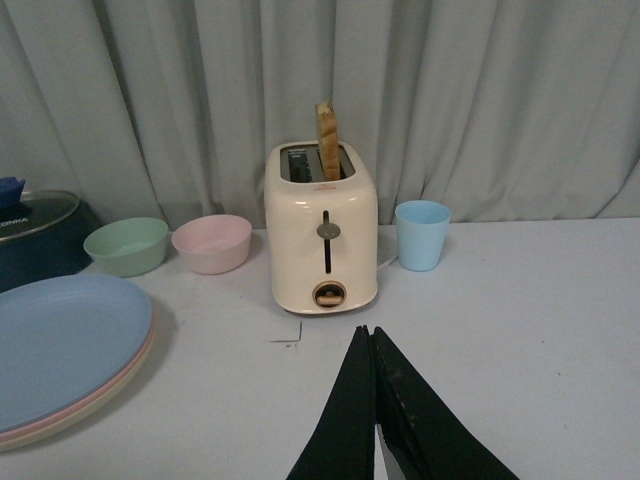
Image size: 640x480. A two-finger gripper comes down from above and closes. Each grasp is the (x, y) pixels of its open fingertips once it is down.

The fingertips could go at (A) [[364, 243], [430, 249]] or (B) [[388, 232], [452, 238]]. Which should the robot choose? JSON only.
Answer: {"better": "B", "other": "slips"}

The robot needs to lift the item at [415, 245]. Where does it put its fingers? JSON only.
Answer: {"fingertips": [[388, 232], [451, 243]]}

